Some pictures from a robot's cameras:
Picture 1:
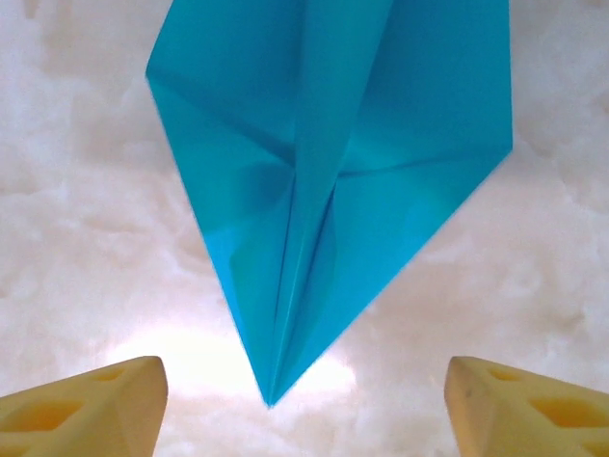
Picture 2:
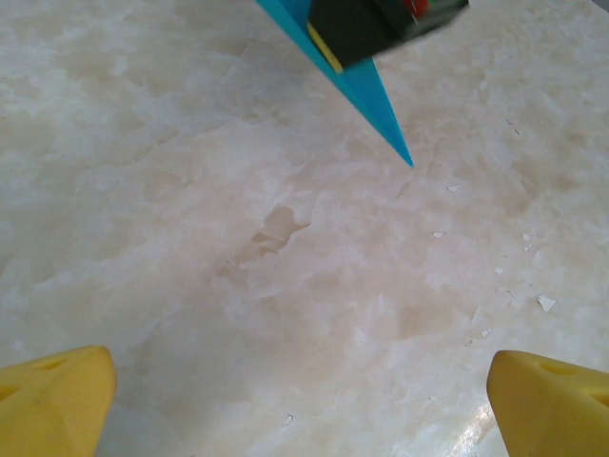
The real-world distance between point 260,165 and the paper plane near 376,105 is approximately eleven centimetres.
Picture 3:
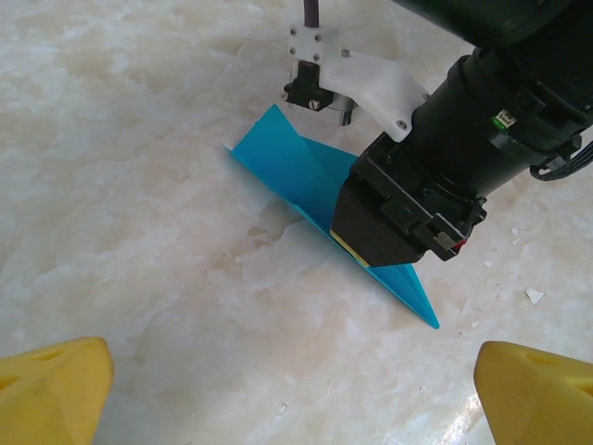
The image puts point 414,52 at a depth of forty centimetres.
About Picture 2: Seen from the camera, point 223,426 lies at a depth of twenty-two centimetres.
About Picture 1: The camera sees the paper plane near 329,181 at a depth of thirteen centimetres.
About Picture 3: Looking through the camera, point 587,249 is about thirty-two centimetres away.
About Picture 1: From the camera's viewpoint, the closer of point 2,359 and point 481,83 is point 481,83.
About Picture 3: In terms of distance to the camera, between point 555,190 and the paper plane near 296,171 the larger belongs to point 555,190.
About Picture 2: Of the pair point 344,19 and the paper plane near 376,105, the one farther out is the paper plane near 376,105.
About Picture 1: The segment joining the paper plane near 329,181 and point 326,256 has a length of three centimetres.
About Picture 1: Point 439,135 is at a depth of thirteen centimetres.
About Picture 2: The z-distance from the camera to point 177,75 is thirty-three centimetres.
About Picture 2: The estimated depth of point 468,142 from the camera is thirty-five centimetres.
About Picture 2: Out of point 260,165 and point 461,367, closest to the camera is point 461,367.
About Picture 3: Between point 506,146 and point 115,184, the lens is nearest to point 506,146.
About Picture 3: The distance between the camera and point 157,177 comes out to twenty-eight centimetres.
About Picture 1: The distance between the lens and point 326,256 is fourteen centimetres.
